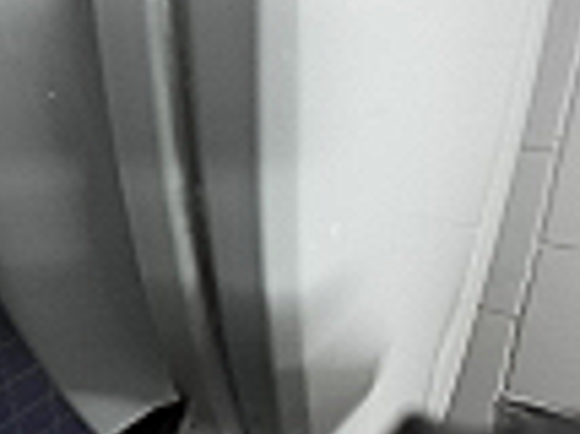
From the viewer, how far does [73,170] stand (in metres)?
0.105

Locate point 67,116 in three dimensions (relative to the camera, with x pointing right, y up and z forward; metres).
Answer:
(-0.047, 0.021, 0.099)

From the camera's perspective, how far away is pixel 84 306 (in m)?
0.125

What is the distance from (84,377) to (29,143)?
7.6 centimetres

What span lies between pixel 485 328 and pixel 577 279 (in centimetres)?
10.2

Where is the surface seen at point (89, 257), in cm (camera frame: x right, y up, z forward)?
(-5.0, -1.0, 11.6)

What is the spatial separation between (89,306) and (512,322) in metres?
0.481

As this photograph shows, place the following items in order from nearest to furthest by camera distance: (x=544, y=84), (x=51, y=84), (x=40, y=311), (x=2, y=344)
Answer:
(x=51, y=84)
(x=40, y=311)
(x=544, y=84)
(x=2, y=344)

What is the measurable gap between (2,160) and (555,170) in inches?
18.18

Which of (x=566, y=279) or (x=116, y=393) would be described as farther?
(x=566, y=279)

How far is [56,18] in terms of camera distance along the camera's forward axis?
0.296 feet

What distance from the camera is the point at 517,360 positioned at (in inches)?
20.25

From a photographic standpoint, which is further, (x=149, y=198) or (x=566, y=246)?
(x=566, y=246)

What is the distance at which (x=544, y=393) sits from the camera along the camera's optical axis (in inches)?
20.01

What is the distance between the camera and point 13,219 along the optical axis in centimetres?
11.5

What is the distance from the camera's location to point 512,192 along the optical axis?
48.0cm

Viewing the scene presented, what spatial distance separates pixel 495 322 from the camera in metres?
0.517

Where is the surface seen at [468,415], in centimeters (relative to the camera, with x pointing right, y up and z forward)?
(20.0, -22.3, 55.7)

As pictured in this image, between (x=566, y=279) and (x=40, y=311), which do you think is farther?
(x=566, y=279)

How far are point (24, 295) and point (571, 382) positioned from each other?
52.4 cm

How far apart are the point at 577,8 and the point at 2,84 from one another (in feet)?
1.490

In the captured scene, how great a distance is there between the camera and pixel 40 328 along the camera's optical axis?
13.4 cm

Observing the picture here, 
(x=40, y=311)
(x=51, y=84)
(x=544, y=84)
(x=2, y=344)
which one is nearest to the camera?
(x=51, y=84)
